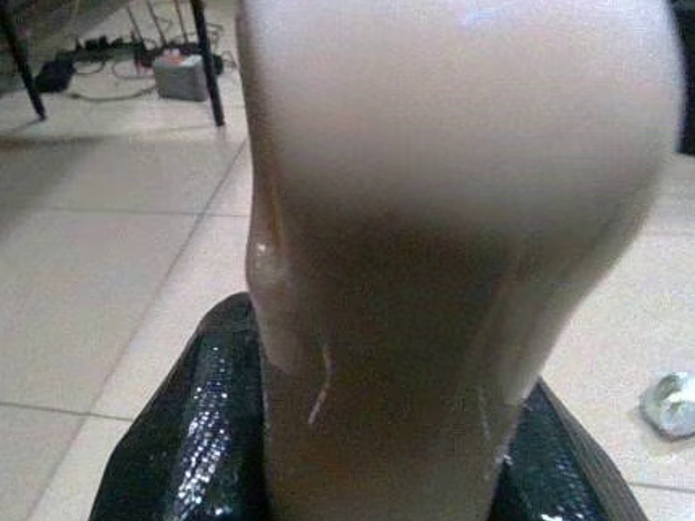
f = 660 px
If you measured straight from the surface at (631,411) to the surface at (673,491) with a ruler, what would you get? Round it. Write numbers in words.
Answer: Eleven centimetres
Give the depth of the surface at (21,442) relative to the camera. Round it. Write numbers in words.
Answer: Eighty-six centimetres
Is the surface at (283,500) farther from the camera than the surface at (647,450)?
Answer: No
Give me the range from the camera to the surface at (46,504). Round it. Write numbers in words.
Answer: Seventy-nine centimetres
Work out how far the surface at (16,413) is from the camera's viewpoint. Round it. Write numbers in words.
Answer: Ninety centimetres
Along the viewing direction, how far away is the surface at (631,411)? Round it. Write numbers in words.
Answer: Eighty-six centimetres
